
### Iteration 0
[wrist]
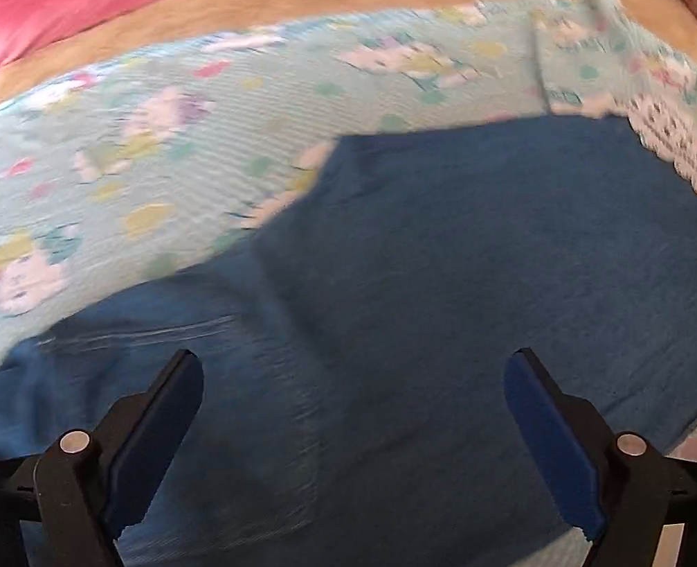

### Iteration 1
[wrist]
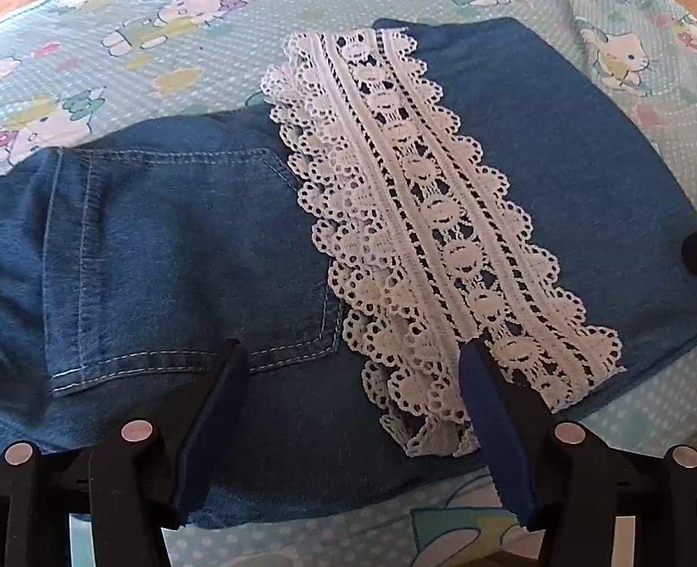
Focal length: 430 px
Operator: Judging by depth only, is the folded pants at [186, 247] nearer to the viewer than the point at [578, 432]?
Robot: no
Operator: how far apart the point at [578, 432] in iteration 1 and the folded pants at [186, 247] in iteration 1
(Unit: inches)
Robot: 5.2 inches
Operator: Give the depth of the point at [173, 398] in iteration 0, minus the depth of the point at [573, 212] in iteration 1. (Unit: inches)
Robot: -2.5 inches
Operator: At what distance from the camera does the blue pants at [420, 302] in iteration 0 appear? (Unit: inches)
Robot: 7.8 inches
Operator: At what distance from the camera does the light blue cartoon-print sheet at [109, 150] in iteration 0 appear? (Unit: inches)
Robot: 11.8 inches
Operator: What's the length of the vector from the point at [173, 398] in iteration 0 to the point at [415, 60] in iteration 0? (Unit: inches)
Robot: 14.2 inches
